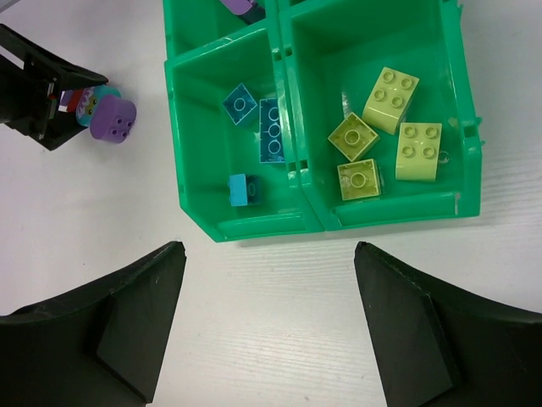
Operator: Sorting the image centre and the yellow-green lego at (390, 97) by x ascending, which comes first, the centre or the object?
Robot: the centre
Operator: If the image is given a quarter turn clockwise, would the yellow-green lego at (390, 97) end up below or above the purple brick at (113, 118)?
Robot: below
Operator: Pulled directly away from the camera, would the yellow-green brick at (420, 139) lead the way ahead of the purple brick at (113, 118)?
Robot: no
Operator: If this photo were rotated 90 degrees counterclockwise, would the yellow-green brick at (420, 139) be below or above the purple brick at (113, 118)?
Robot: above
